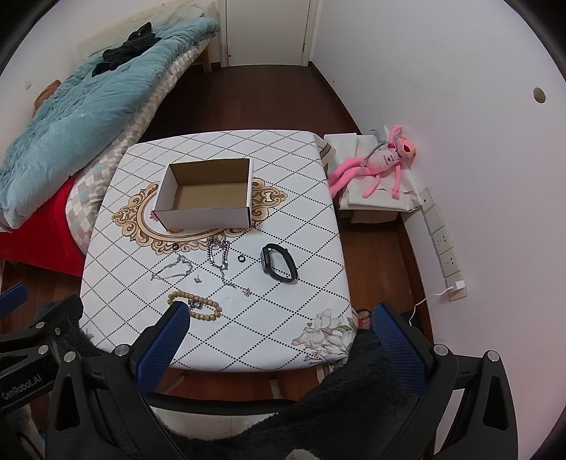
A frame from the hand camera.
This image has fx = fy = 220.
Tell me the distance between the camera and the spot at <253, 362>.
roughly 12.3 inches
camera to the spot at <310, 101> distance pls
roughly 56.4 inches
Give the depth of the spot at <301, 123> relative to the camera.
roughly 50.7 inches
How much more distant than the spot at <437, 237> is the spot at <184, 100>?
roughly 27.6 inches
